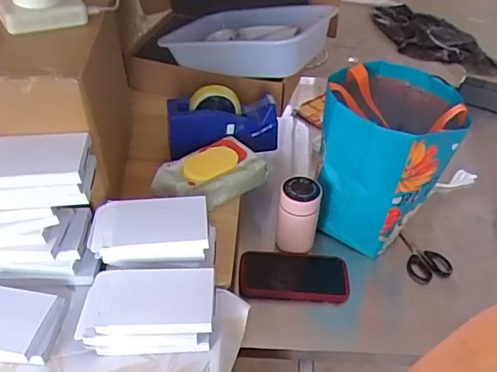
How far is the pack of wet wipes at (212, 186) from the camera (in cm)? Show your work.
Edges: (157, 196), (256, 154)
Physical size ≈ 18.4 cm
Apparent size = √((256 − 157)² + (196 − 154)²) = 108 px
Focal length ≈ 480 px
Distance from the camera = focal length × physical size ÷ apparent size = 480 × 18.4 ÷ 108 = 81.8 cm
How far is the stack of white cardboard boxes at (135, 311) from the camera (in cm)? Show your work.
Edges: (79, 315), (213, 312)
Physical size ≈ 17.4 cm
Apparent size = √((213 − 79)² + (315 − 312)²) = 134 px
Distance from the camera = focal length × physical size ÷ apparent size = 480 × 17.4 ÷ 134 = 62.3 cm
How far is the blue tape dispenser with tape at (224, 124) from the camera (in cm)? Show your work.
Edges: (168, 129), (278, 123)
Physical size ≈ 20.5 cm
Apparent size = √((278 − 168)² + (129 − 123)²) = 110 px
Distance from the camera = focal length × physical size ÷ apparent size = 480 × 20.5 ÷ 110 = 89.5 cm
